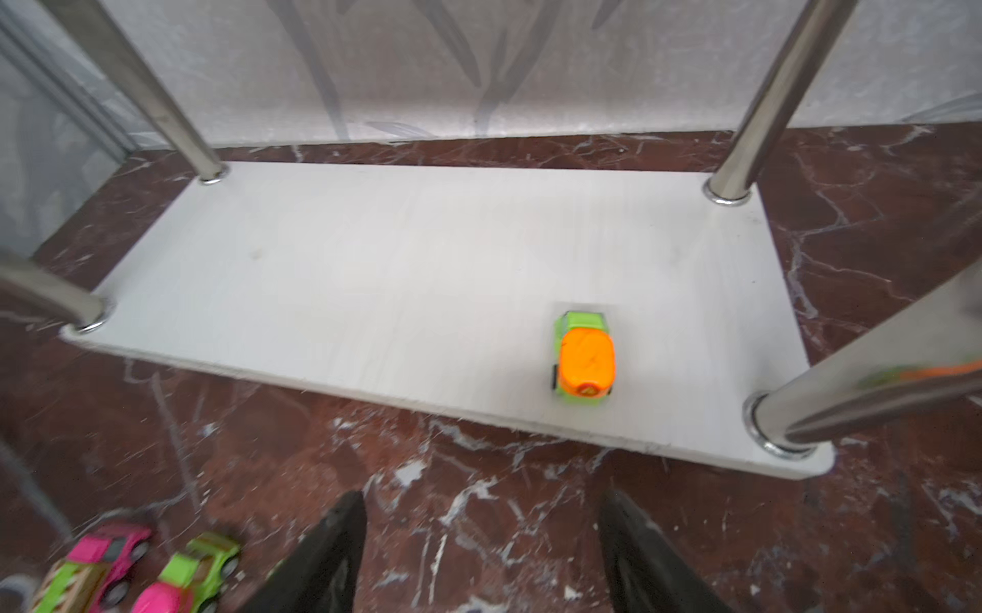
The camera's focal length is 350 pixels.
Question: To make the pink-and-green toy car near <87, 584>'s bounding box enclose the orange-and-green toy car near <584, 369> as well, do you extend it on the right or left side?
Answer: right

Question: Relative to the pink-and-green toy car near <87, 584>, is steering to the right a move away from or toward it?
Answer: away from

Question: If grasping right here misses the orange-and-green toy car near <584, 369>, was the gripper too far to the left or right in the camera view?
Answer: left

